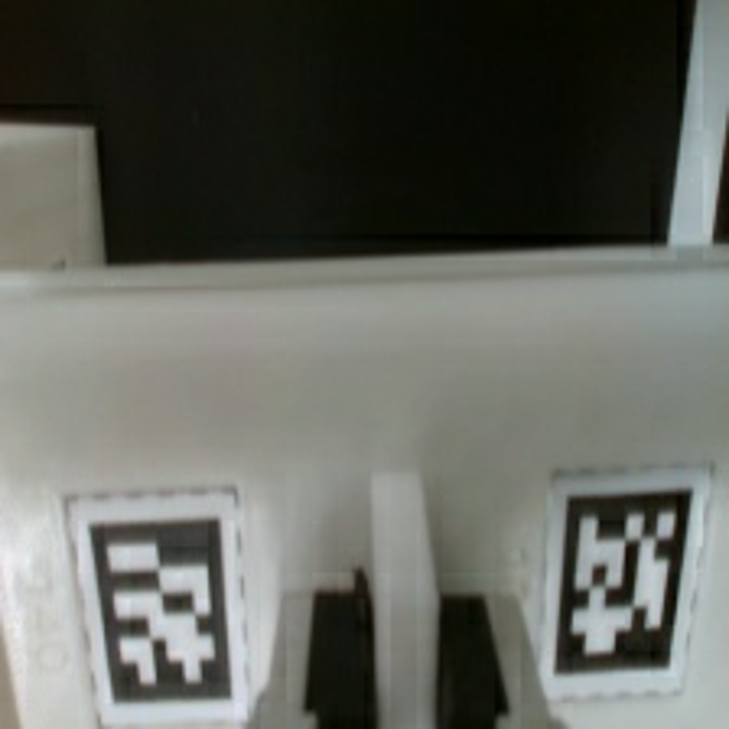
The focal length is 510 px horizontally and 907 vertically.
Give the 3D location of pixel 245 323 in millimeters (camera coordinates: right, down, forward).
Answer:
(-18, -3, 73)

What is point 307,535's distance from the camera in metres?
0.08

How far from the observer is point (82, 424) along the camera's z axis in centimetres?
7.6

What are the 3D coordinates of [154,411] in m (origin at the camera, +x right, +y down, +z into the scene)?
(-0.031, 0.004, 0.075)

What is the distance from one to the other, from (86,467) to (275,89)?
0.09 metres

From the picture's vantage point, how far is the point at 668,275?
7.4 centimetres

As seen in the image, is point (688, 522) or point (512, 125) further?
point (512, 125)

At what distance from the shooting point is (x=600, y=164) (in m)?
0.14

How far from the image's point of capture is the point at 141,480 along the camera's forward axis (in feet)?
0.25

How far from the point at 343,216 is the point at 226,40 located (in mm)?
42

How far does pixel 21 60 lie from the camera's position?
148mm

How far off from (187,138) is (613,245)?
12.1 centimetres

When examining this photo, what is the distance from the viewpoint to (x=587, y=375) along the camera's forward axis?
0.249 feet

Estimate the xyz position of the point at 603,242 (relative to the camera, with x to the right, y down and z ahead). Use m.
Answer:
(0.064, -0.018, 0.142)

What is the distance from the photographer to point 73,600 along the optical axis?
0.08 metres

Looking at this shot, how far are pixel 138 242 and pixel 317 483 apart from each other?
102mm

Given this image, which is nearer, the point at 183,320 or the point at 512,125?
the point at 183,320

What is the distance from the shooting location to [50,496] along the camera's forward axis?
77 millimetres

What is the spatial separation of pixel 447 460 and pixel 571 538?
21 millimetres
